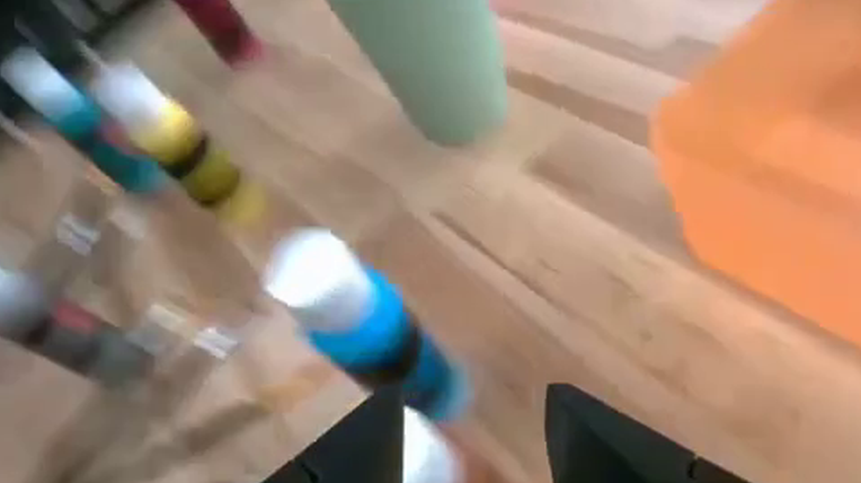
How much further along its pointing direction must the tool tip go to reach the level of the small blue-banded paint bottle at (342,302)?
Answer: 7.2 cm
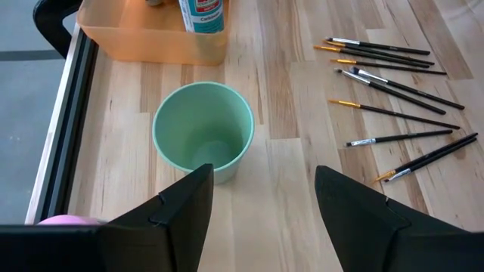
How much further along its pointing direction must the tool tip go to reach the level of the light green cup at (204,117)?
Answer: 14.6 cm
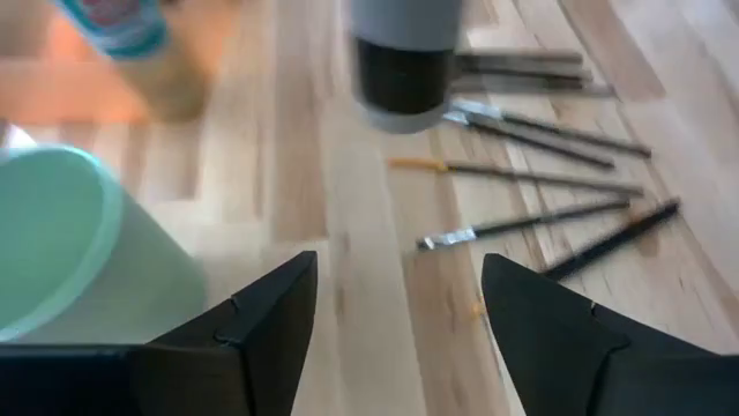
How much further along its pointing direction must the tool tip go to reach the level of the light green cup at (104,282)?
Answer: 2.5 cm
